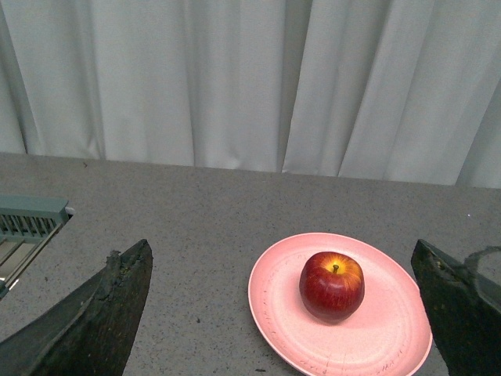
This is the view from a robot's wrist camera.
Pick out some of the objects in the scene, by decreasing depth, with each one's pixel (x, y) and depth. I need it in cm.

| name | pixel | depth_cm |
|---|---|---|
| white curtain | [398, 90] | 58.3 |
| gray plastic dish rack | [27, 224] | 58.1 |
| pink plate | [390, 334] | 37.7 |
| red apple | [332, 287] | 35.2 |

